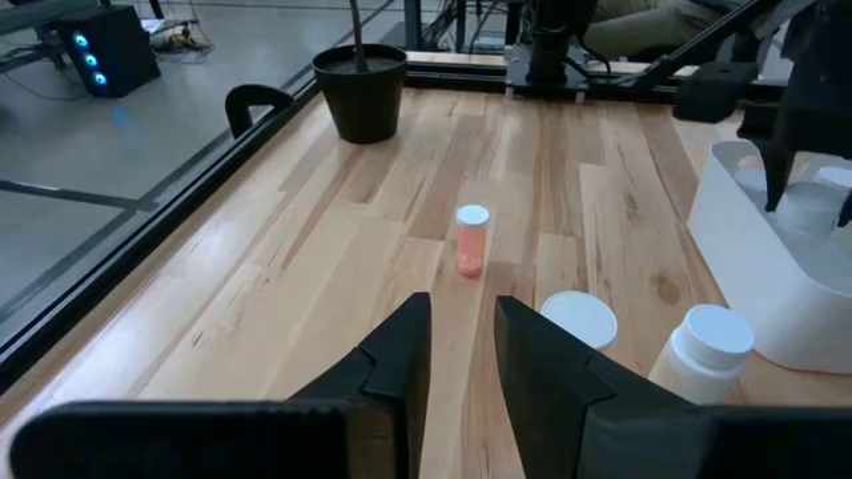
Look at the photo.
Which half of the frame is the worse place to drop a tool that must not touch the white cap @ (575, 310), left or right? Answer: right
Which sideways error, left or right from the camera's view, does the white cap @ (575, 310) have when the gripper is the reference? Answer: right
